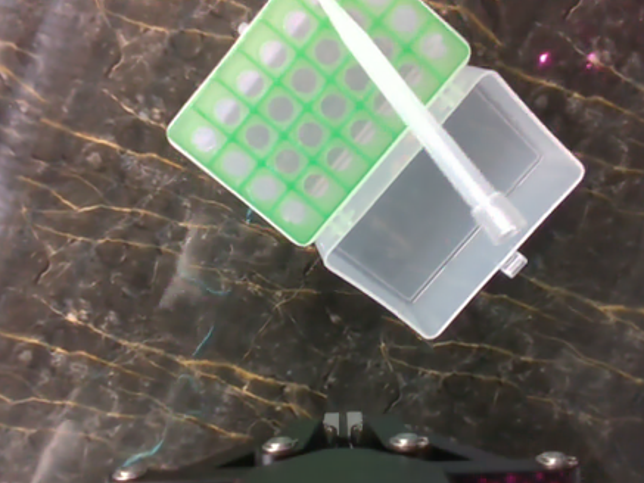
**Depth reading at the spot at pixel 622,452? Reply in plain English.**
48.6 centimeters from the camera.

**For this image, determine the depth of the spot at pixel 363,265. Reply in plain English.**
About 42.5 centimeters from the camera.

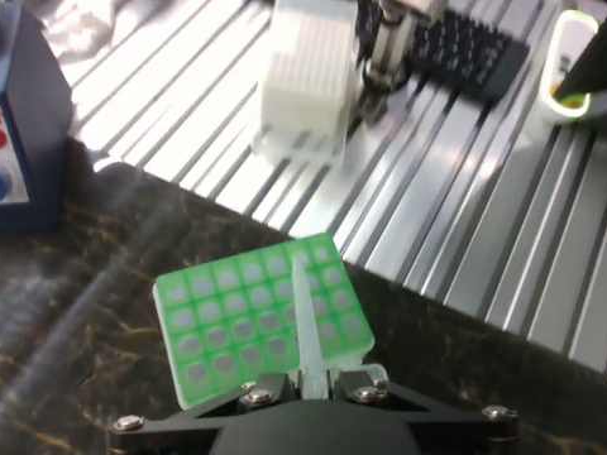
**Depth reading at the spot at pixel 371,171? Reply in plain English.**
59.4 centimeters from the camera.

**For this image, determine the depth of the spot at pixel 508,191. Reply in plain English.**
About 59.5 centimeters from the camera.

